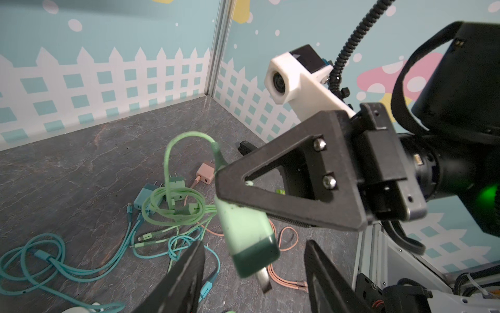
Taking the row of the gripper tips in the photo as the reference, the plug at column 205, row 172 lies above it.
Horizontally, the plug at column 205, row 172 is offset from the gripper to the left.
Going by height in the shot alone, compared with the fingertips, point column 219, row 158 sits higher.
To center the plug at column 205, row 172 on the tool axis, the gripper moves 5 in to the left and 6 in down.
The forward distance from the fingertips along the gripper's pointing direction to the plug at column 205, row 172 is 12 in.
